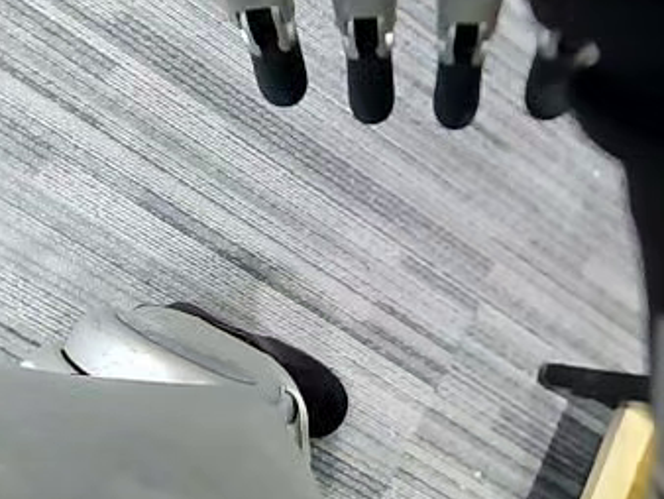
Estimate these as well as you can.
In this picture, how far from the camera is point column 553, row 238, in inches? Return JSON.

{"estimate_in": 24}

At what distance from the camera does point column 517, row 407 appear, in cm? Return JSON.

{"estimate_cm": 59}

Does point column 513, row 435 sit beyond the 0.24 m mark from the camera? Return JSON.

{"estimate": true}

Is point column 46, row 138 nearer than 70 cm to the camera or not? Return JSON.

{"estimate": true}

